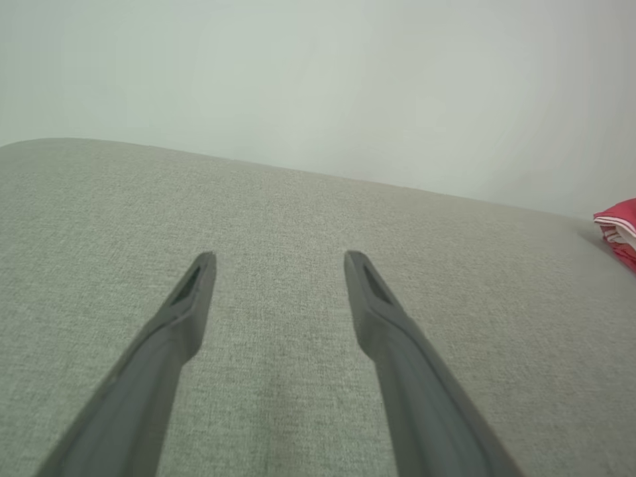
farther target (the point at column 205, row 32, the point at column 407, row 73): The point at column 407, row 73
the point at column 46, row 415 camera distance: 5 in
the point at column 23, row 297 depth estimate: 6 in
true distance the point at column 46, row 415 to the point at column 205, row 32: 19 in
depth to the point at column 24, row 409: 5 in
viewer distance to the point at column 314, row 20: 17 in
